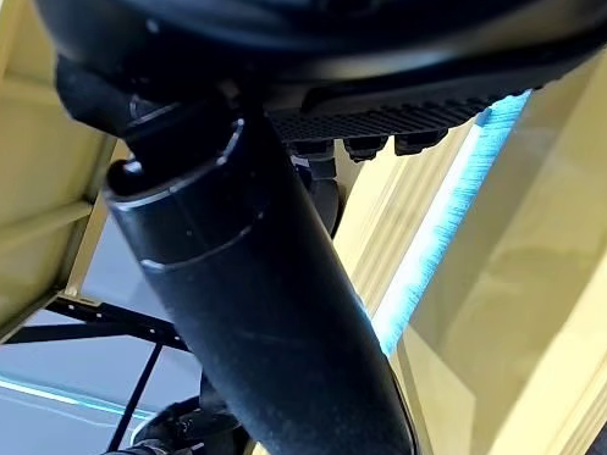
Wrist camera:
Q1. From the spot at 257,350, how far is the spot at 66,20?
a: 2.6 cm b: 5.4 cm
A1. b

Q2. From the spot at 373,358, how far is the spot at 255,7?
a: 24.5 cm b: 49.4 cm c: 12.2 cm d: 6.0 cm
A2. d

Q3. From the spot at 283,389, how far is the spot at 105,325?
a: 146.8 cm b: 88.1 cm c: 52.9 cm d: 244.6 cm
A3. b

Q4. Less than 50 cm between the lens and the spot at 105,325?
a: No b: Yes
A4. a

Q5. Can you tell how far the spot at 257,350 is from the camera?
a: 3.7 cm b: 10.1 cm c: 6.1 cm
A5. c

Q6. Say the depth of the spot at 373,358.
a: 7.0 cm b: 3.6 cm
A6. a

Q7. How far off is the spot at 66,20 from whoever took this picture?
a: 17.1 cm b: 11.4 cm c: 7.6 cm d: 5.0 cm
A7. d

